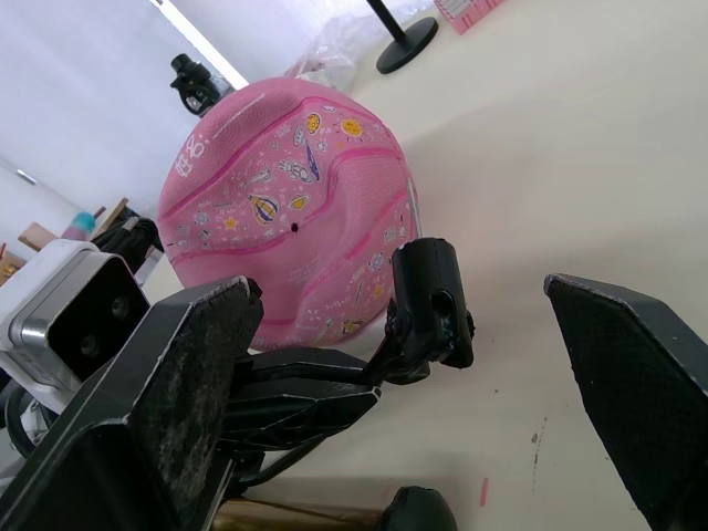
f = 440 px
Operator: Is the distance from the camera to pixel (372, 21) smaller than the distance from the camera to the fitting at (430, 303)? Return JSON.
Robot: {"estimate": false}
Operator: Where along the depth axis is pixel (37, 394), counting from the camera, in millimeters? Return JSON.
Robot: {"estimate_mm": 154}
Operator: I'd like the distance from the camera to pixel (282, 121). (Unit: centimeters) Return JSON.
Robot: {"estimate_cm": 26.3}
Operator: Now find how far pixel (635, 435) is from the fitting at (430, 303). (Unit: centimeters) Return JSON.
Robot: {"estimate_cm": 4.6}
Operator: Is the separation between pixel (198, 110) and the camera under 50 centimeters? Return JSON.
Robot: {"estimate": false}
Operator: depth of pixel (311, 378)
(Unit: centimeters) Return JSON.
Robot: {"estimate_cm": 15.0}
